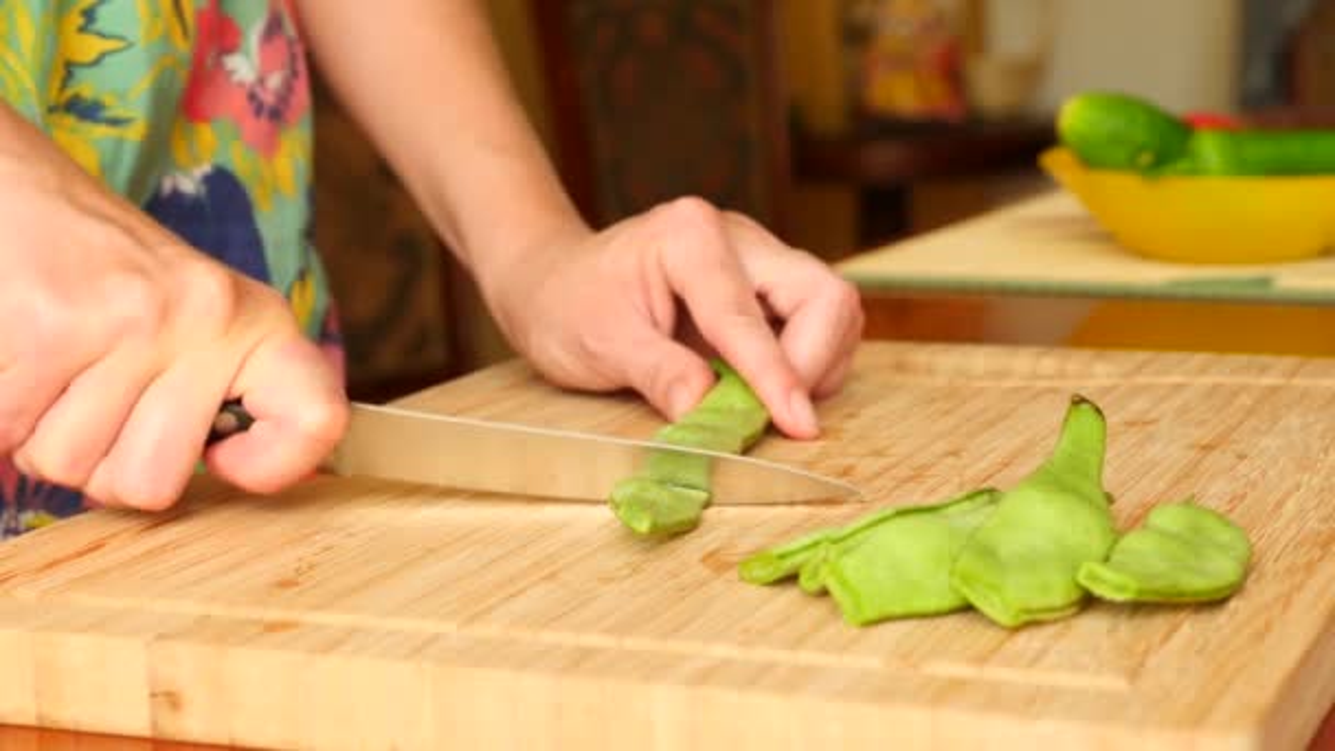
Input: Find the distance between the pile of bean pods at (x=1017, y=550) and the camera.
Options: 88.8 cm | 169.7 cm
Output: 88.8 cm
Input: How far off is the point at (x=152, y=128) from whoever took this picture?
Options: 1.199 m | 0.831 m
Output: 1.199 m
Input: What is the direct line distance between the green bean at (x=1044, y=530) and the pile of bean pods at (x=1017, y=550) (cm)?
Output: 1.0 cm
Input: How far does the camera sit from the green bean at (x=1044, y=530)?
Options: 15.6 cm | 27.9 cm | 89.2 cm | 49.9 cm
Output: 89.2 cm
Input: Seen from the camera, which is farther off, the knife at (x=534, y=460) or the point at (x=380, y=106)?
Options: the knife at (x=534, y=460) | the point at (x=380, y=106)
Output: the point at (x=380, y=106)
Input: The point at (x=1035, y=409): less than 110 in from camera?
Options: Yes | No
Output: Yes
